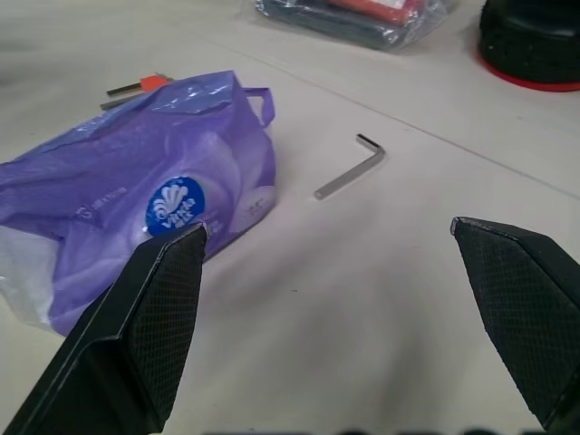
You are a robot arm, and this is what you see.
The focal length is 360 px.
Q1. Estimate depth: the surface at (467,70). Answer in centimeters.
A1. 37.0

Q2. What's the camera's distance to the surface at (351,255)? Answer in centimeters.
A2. 19.6

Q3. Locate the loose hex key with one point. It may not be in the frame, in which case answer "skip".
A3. (354,173)

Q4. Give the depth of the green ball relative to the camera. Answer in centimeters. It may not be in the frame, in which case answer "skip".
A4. skip

